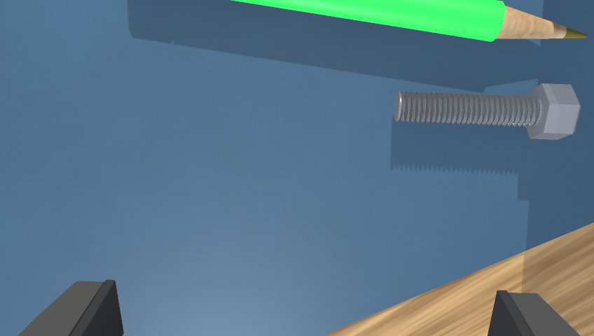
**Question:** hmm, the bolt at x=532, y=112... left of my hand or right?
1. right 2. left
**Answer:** 1

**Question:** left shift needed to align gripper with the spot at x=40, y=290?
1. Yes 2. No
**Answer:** 1

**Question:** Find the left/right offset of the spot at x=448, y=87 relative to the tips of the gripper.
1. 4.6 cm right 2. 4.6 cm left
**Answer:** 1

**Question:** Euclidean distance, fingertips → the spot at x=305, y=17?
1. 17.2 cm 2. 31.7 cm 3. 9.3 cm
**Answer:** 3

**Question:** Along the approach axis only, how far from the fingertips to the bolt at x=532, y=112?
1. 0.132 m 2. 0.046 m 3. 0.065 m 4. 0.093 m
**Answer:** 3

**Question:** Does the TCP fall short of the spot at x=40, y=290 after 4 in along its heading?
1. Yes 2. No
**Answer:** 2

